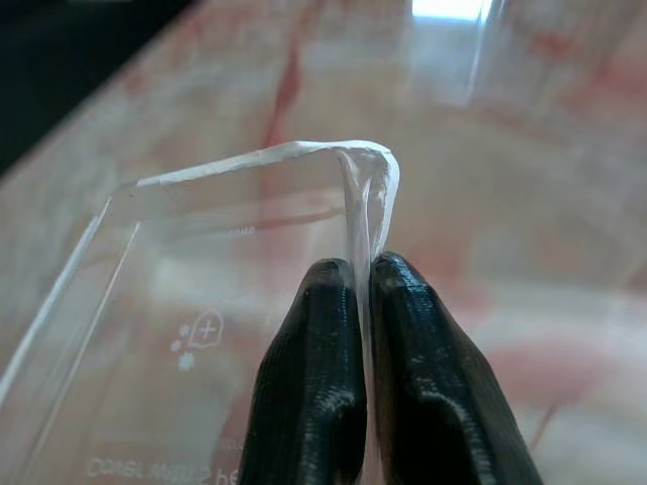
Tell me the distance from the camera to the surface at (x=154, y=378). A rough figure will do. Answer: 14 cm
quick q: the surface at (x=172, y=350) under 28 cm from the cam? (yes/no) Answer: yes
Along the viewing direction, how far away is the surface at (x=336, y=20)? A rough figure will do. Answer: 41 cm
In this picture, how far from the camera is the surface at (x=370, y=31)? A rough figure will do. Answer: 38 cm
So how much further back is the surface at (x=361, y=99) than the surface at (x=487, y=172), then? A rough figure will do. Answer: 7 cm
